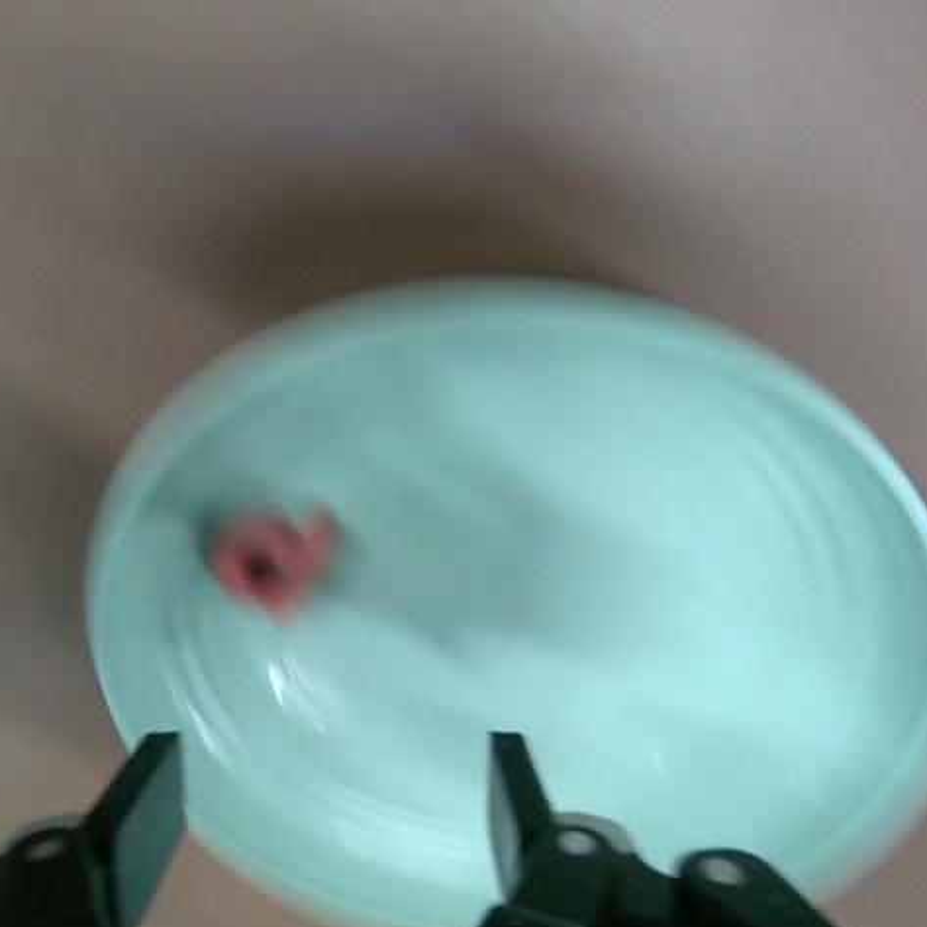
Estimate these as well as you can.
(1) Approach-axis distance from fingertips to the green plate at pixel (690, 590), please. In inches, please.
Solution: Roughly 0.8 in
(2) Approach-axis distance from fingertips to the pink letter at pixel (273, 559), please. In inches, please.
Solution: Roughly 1.1 in
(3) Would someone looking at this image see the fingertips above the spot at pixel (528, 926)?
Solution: Yes
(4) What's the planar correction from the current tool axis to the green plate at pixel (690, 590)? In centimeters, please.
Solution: 8.5 cm right; 3.3 cm up
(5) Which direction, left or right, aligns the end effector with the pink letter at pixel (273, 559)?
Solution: Left
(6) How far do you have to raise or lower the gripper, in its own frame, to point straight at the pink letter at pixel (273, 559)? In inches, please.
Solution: 1.6 in up
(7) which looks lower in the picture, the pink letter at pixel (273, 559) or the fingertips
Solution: The fingertips
